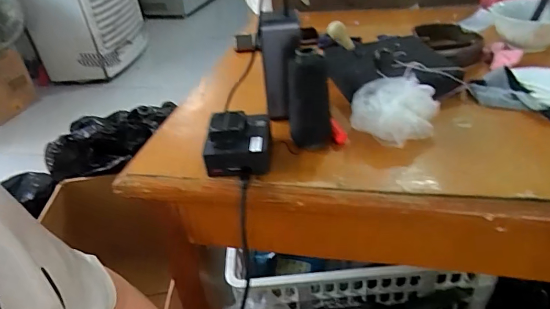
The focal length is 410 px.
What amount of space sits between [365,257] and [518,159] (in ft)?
0.64

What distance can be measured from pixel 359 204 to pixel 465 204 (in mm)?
100

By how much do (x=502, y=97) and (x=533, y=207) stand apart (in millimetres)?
187

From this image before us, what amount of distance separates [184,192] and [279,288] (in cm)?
34.6

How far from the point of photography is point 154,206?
3.121 ft

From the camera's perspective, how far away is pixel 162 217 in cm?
95.8

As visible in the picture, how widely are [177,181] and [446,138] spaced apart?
1.018ft

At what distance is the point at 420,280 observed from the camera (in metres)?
0.73

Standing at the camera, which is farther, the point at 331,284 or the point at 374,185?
the point at 331,284

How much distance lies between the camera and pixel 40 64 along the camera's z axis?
83.31 inches

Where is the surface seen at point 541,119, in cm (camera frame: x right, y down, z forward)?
(32.0, -4.2, 48.9)

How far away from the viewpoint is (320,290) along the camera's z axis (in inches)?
29.28

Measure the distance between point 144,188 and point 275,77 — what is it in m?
0.20

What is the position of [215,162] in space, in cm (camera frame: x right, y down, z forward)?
(-6.4, 0.9, 43.7)

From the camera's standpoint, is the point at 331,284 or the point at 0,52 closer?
the point at 331,284

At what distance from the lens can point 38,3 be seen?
6.641ft

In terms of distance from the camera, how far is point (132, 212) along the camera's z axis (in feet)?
3.18

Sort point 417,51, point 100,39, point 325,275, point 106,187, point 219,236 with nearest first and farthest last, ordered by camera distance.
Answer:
point 219,236, point 417,51, point 325,275, point 106,187, point 100,39

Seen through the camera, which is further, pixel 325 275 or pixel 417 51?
pixel 325 275

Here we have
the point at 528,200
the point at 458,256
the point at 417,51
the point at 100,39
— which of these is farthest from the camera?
the point at 100,39

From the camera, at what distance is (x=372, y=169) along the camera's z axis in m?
0.44

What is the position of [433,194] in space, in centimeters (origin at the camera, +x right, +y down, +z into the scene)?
(15.6, 4.0, 40.2)

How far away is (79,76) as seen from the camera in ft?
7.01
